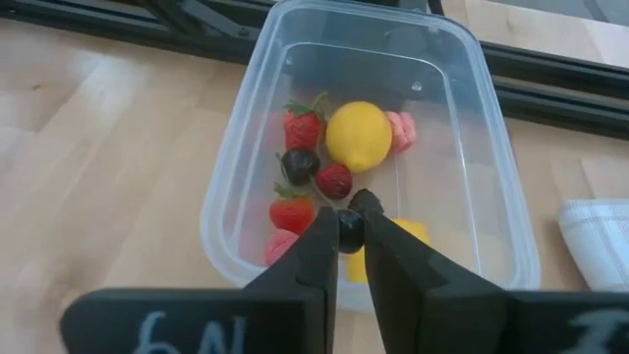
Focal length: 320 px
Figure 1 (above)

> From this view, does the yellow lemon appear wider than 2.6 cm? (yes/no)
yes
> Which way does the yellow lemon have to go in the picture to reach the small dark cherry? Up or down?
down
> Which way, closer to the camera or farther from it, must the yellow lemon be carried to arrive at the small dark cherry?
closer
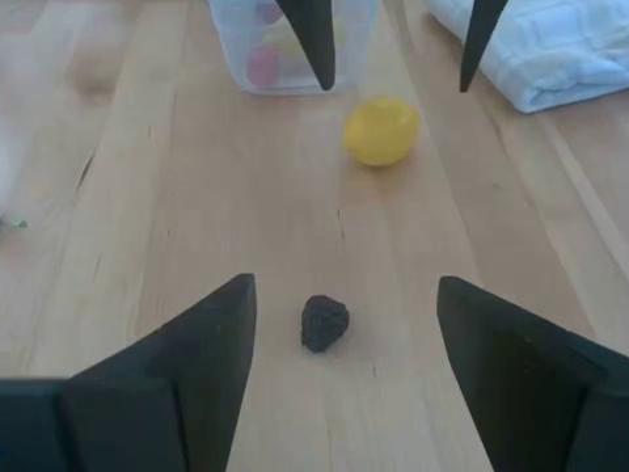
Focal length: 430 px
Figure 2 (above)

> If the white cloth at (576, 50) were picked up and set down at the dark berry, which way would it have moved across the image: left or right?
left
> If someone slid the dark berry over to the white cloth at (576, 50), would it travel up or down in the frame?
up
